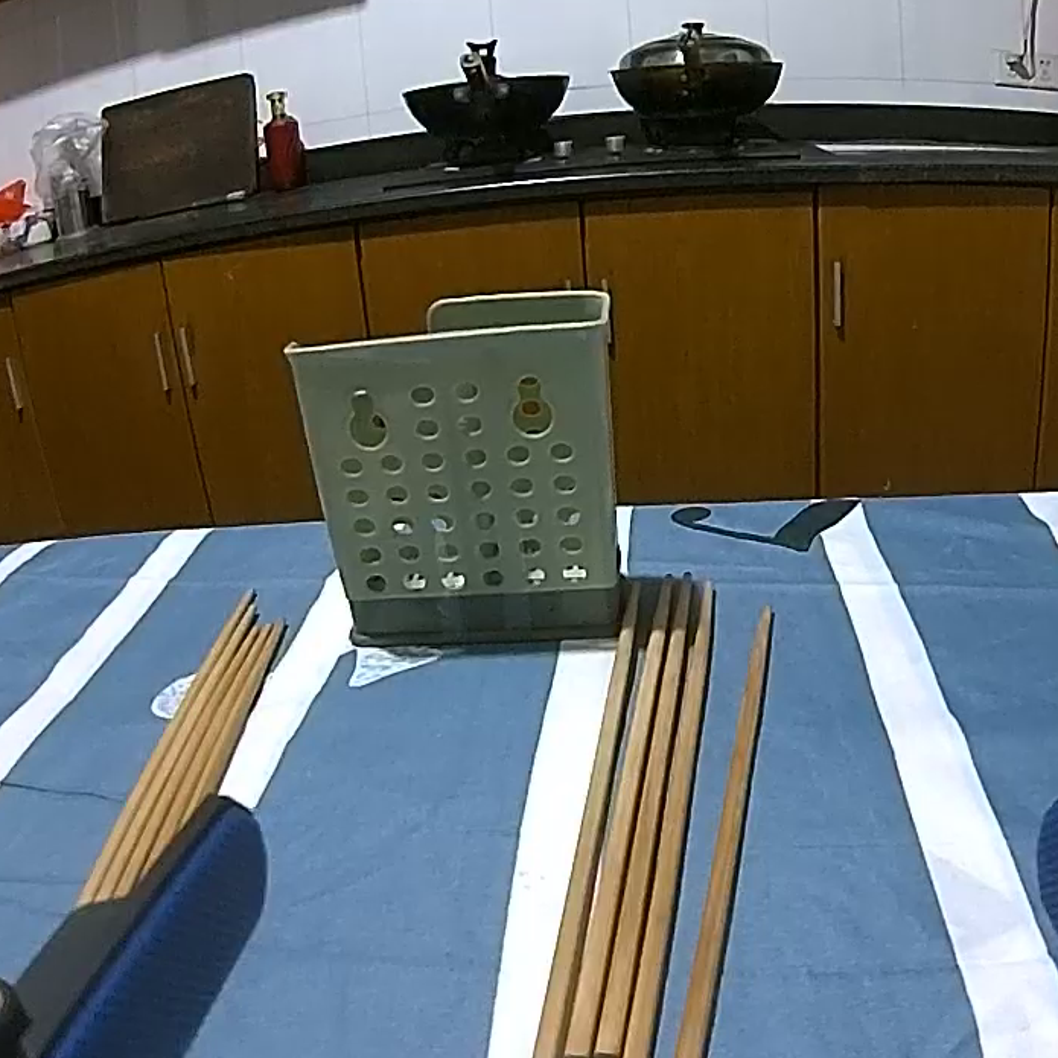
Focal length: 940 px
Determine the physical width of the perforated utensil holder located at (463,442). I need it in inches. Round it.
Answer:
5 in
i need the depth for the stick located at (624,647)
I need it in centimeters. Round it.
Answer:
40 cm
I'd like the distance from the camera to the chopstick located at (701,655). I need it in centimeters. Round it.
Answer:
40 cm
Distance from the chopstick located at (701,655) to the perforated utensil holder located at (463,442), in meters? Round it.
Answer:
0.13 m
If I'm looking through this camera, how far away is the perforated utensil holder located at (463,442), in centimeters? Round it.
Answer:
38 cm
